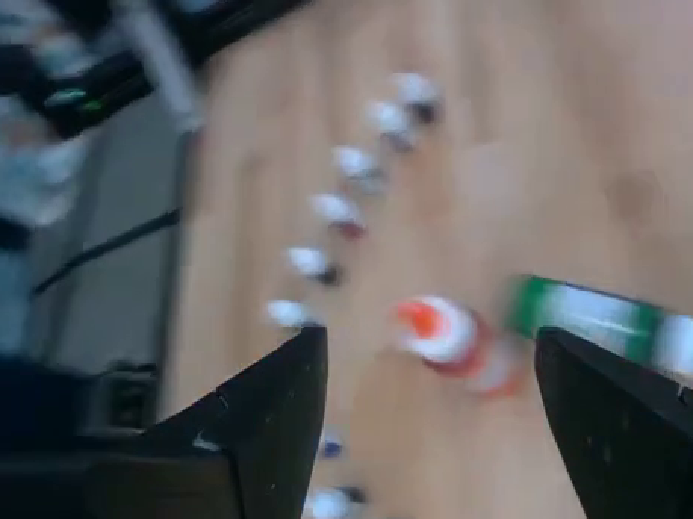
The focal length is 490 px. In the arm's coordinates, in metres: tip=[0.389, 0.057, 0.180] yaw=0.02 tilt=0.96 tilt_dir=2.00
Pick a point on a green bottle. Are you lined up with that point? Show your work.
Green bottle: at (661, 339)
Going straight down, the gripper lands at: (596, 455)
Offset right in the image: about 0.043 m
Offset up in the image: about 0.045 m
Image right, in the arm's axes = (cos(yaw), sin(yaw)) = (cos(0.02), sin(0.02)) = (1.000, 0.020)
Image up, in the arm's axes = (-sin(yaw), cos(yaw)) = (-0.020, 1.000)
Move = offset right * image right + offset up * image up = 0.043 * (1.000, 0.020) + 0.045 * (-0.020, 1.000) = (0.042, 0.046) m
Target = tip + move = (0.389, 0.057) + (0.042, 0.046) = (0.431, 0.103) m
Length of the move = sqrt(0.042^2 + 0.046^2) = 0.062 m
Lined up (within 0.02 m)? 0.062 >= 0.02, so no
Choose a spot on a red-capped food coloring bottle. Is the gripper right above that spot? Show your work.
Red-capped food coloring bottle: at (450, 338)
Going straight down, the gripper lands at: (596, 455)
Offset right in the image: about -0.036 m
Offset up in the image: about 0.040 m
Image right, in the arm's axes = (cos(yaw), sin(yaw)) = (cos(0.02), sin(0.02)) = (1.000, 0.020)
Image up, in the arm's axes = (-sin(yaw), cos(yaw)) = (-0.020, 1.000)
Move = offset right * image right + offset up * image up = -0.036 * (1.000, 0.020) + 0.040 * (-0.020, 1.000) = (-0.037, 0.039) m
Target = tip + move = (0.389, 0.057) + (-0.037, 0.039) = (0.352, 0.096) m
Length of the move = sqrt((-0.037)^2 + 0.039^2) = 0.054 m
Lined up (within 0.02 m)? 0.054 >= 0.02, so no
